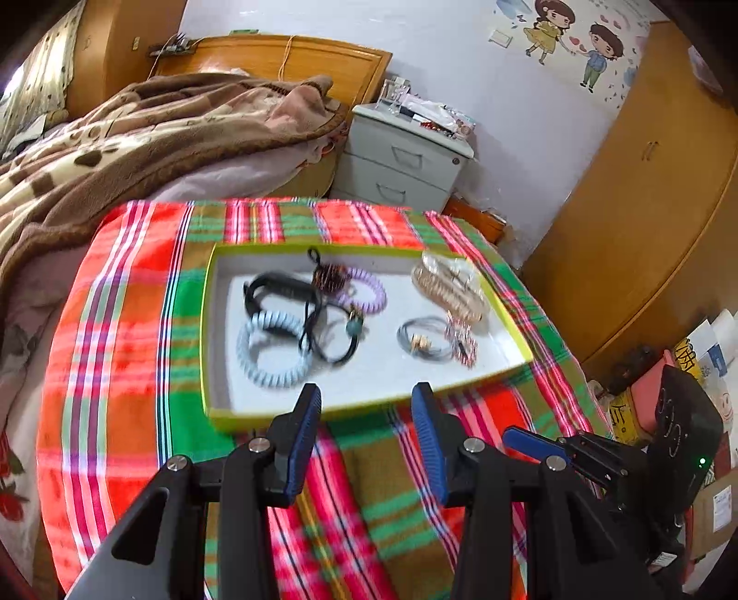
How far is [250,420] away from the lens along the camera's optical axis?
0.14 meters

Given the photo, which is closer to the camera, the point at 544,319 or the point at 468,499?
the point at 468,499

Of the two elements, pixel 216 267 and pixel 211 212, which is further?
pixel 211 212

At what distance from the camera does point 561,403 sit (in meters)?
0.26

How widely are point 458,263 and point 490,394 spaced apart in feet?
0.46

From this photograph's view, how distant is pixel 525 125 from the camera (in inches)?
36.16

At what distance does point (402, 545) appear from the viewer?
137mm

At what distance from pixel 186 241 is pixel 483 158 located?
1297 mm

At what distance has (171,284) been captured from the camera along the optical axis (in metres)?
0.21

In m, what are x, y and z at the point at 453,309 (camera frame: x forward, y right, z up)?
(0.279, 0.090, 0.008)

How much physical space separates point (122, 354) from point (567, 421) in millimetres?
432

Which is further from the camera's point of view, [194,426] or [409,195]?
[409,195]

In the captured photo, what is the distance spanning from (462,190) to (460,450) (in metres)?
1.22

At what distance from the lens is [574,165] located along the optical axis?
3.109 feet

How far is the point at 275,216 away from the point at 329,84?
0.80 meters

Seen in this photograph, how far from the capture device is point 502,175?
1.11m

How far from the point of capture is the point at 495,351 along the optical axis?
0.912 ft

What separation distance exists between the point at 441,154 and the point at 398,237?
60.3 centimetres

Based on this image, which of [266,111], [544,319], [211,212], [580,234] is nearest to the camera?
[211,212]

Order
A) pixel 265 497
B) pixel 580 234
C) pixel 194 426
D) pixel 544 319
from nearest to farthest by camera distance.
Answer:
pixel 265 497, pixel 194 426, pixel 544 319, pixel 580 234

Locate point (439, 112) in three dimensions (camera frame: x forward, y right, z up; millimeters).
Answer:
(824, 275, 755)

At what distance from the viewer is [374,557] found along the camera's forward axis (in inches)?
5.03

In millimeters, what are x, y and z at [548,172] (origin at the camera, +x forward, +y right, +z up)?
(1023, 880, 694)
